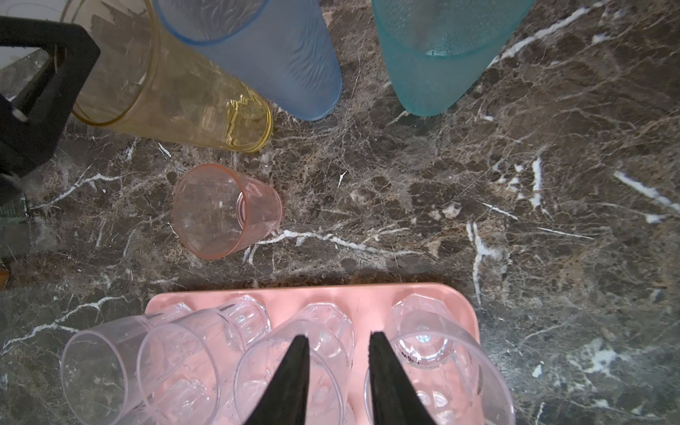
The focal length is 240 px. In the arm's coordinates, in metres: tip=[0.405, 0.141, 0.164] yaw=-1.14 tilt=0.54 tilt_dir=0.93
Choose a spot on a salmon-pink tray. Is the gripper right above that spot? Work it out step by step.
Salmon-pink tray: at (364, 301)
Going straight down, the gripper lands at: (379, 264)
Gap right in the image ~ -0.014 m
Gap up in the image ~ -0.034 m
Image right, in the arm's axes = (cos(yaw), sin(yaw)) = (cos(-1.14), sin(-1.14)) = (0.418, -0.909)
Image up, in the arm's axes = (-sin(yaw), cos(yaw)) = (0.909, 0.418)
Move = gap right * image right + gap up * image up = -0.014 * (0.418, -0.909) + (-0.034) * (0.909, 0.418) = (-0.037, -0.001) m
New position = tip + move = (0.405, 0.141) + (-0.037, -0.001) = (0.368, 0.140) m
Distance to move = sqrt((-0.037)**2 + (-0.001)**2) = 0.037 m
Lined up (within 0.02 m)? 0.037 >= 0.02, so no
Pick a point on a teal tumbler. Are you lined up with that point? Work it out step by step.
Teal tumbler: at (442, 39)
Going straight down, the gripper lands at: (379, 264)
Gap right in the image ~ 0.045 m
Gap up in the image ~ 0.132 m
Image right, in the arm's axes = (cos(yaw), sin(yaw)) = (cos(-1.14), sin(-1.14)) = (0.418, -0.909)
Image up, in the arm's axes = (-sin(yaw), cos(yaw)) = (0.909, 0.418)
Move = gap right * image right + gap up * image up = 0.045 * (0.418, -0.909) + 0.132 * (0.909, 0.418) = (0.139, 0.014) m
New position = tip + move = (0.405, 0.141) + (0.139, 0.014) = (0.544, 0.155) m
Distance to move = sqrt(0.139**2 + 0.014**2) = 0.140 m
Lined up (within 0.02 m)? 0.140 >= 0.02, so no
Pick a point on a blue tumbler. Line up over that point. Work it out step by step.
Blue tumbler: at (265, 40)
Going straight down, the gripper lands at: (379, 264)
Gap right in the image ~ -0.044 m
Gap up in the image ~ 0.135 m
Image right, in the arm's axes = (cos(yaw), sin(yaw)) = (cos(-1.14), sin(-1.14)) = (0.418, -0.909)
Image up, in the arm's axes = (-sin(yaw), cos(yaw)) = (0.909, 0.418)
Move = gap right * image right + gap up * image up = -0.044 * (0.418, -0.909) + 0.135 * (0.909, 0.418) = (0.104, 0.096) m
New position = tip + move = (0.405, 0.141) + (0.104, 0.096) = (0.509, 0.237) m
Distance to move = sqrt(0.104**2 + 0.096**2) = 0.142 m
Lined up before the move (within 0.02 m)? 0.142 >= 0.02, so no
